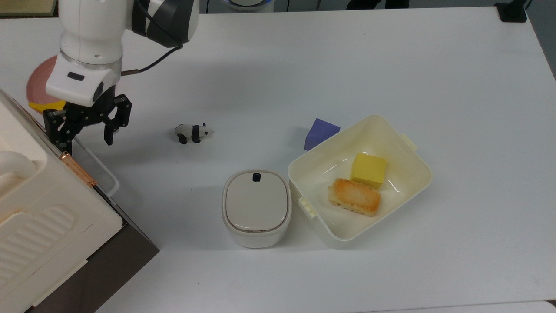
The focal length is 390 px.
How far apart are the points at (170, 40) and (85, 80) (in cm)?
13.9
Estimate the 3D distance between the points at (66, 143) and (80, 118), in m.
0.063
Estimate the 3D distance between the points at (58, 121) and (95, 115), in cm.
5.9
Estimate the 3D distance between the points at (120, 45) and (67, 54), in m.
0.072
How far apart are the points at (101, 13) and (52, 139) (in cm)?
25.9
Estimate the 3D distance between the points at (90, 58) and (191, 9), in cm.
16.6
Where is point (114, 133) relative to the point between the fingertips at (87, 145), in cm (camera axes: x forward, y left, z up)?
1.2, -4.5, 2.4
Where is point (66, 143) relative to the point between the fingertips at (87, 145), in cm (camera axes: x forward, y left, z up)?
-5.3, 1.2, 0.3
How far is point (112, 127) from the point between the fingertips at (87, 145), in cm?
6.3
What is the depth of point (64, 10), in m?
0.506
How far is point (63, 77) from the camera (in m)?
0.543
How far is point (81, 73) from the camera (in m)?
0.554
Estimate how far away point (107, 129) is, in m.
0.734
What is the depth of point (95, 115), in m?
0.671
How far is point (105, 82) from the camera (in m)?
0.580
